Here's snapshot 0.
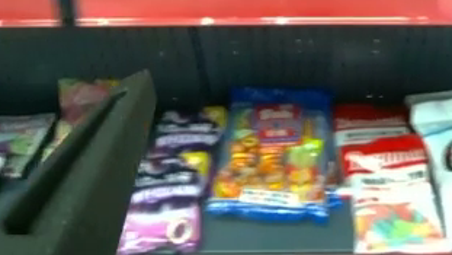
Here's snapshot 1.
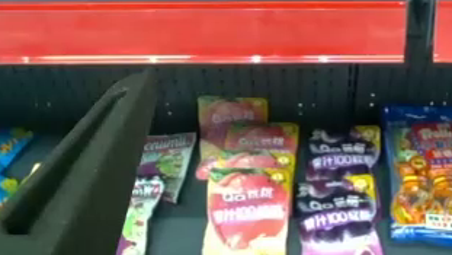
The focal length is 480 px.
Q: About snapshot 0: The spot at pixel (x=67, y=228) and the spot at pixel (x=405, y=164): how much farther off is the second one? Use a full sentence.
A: Taking the spot at pixel (x=67, y=228) as the reference, the spot at pixel (x=405, y=164) is farther away by 55.2 cm.
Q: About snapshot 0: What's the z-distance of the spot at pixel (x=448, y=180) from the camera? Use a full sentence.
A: In camera coordinates, the spot at pixel (x=448, y=180) has a depth of 62.4 cm.
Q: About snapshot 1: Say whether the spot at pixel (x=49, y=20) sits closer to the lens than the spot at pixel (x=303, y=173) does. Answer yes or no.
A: yes
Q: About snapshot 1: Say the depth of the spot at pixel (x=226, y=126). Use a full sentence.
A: The z-distance from the camera to the spot at pixel (x=226, y=126) is 76.9 cm.
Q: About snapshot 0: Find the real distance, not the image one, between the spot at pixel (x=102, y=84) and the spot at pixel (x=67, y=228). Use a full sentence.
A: Going straight from the spot at pixel (x=102, y=84) to the spot at pixel (x=67, y=228) covers 77.3 cm.
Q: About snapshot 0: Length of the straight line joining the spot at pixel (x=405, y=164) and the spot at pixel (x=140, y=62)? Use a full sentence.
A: The spot at pixel (x=405, y=164) and the spot at pixel (x=140, y=62) are 44.6 cm apart.
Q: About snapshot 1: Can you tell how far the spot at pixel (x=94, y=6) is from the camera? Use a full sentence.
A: In camera coordinates, the spot at pixel (x=94, y=6) has a depth of 32.5 cm.
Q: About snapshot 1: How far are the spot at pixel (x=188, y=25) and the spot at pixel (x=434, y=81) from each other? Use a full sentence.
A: The segment joining the spot at pixel (x=188, y=25) and the spot at pixel (x=434, y=81) has a length of 51.6 cm.
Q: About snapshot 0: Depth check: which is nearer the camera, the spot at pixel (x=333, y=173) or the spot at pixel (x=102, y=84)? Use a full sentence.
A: When the spot at pixel (x=333, y=173) and the spot at pixel (x=102, y=84) are compared by distance to the camera, the closer is the spot at pixel (x=333, y=173).
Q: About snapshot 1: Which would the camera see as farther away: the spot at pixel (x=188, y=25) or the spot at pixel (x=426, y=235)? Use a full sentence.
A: Given the spot at pixel (x=188, y=25) and the spot at pixel (x=426, y=235), the farther one from the lens is the spot at pixel (x=426, y=235).
